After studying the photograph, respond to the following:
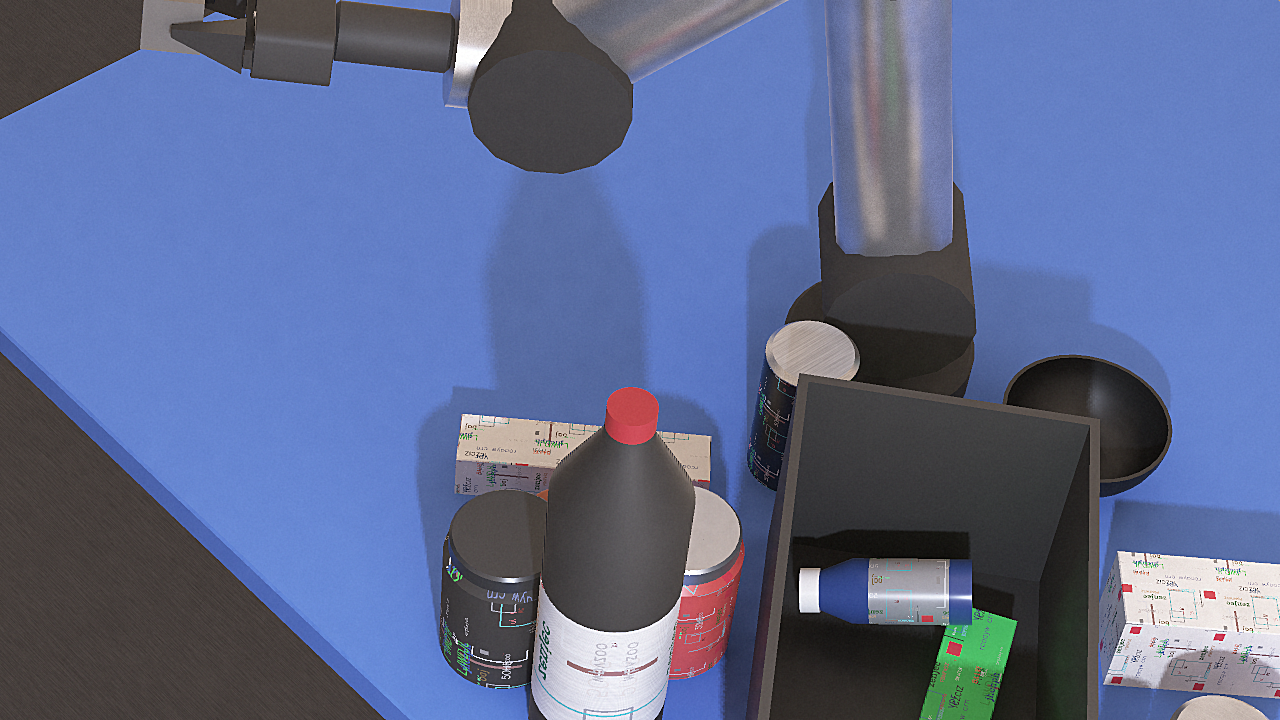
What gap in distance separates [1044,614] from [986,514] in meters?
0.079

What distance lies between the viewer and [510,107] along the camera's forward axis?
5.462ft

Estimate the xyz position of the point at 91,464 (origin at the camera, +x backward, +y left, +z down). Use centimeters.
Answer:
(-291.2, 63.6, 12.1)

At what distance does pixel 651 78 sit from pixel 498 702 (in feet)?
2.135

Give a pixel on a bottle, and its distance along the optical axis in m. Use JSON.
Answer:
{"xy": [891, 591], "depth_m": 1.665}

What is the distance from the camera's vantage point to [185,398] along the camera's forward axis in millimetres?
1824

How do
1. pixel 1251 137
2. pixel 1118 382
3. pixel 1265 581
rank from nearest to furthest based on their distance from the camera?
pixel 1265 581, pixel 1118 382, pixel 1251 137

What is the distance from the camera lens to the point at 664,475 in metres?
1.459

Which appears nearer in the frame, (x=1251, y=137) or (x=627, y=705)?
(x=627, y=705)

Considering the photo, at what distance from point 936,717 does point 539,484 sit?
33.0 centimetres

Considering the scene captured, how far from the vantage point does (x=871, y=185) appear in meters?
1.714

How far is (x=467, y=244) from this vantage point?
1956mm

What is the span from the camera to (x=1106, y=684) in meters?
1.715

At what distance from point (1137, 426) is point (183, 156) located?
77.4 centimetres

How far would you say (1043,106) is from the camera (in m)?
2.127

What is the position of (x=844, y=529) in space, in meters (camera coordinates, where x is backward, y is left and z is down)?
(-1.756, -0.143, 0.119)

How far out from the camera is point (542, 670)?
5.200 feet

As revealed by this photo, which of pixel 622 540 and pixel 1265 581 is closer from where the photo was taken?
pixel 622 540
